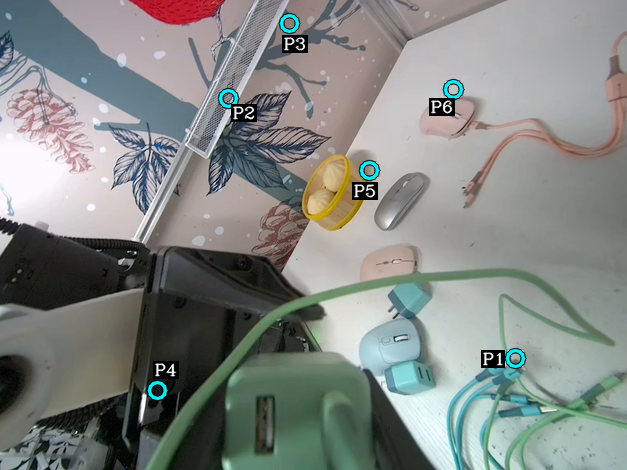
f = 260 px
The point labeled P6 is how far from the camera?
roughly 52.2cm
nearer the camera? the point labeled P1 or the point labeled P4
the point labeled P4
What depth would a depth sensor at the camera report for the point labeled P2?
roughly 57.6cm
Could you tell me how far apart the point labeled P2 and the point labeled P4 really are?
roughly 58.5cm
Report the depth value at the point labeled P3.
roughly 64.1cm
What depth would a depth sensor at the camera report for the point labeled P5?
roughly 62.6cm
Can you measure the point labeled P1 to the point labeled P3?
roughly 75.1cm
